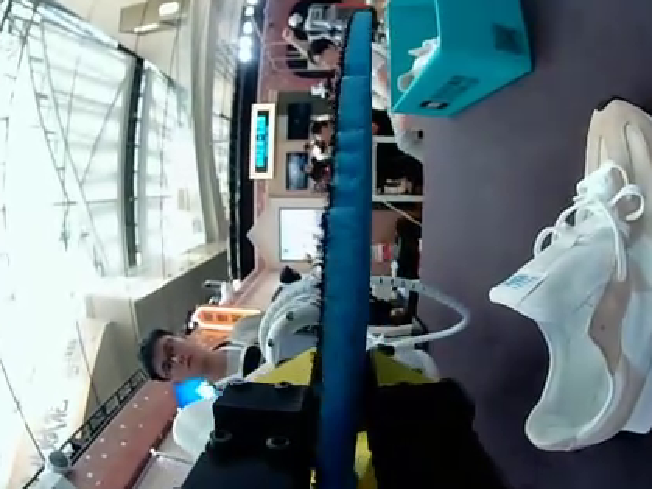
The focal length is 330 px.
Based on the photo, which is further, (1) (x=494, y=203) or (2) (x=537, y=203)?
(1) (x=494, y=203)

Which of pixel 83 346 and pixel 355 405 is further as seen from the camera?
pixel 83 346

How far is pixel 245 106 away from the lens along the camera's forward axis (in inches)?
272.13

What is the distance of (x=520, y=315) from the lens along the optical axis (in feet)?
1.34

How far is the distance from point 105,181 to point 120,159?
1.899 ft

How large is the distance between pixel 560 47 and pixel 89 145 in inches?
253.01

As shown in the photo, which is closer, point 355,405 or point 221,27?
point 355,405

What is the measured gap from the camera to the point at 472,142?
22.39 inches

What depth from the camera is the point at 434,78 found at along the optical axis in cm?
43.2

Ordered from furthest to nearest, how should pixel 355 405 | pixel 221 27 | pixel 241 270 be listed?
pixel 241 270 → pixel 221 27 → pixel 355 405

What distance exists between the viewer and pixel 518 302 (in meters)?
0.16

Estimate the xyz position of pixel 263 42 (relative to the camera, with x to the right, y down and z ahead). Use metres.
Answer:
(-1.381, -4.243, 5.916)

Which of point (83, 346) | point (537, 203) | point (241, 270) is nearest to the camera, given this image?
point (537, 203)

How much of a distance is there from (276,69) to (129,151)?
356.3 cm

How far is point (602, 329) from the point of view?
142 millimetres

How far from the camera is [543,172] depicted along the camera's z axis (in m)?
0.35

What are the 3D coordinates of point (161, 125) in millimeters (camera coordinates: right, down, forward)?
(-3448, -2410, 5847)

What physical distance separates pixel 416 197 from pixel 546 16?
2446 millimetres

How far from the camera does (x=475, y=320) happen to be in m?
0.57

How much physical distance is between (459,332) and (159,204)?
6.75 m

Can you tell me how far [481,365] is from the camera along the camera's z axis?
52.6 cm

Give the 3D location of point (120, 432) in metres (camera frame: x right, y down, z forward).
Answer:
(-2.277, 2.070, 2.636)

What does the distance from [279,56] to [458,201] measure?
698.9cm
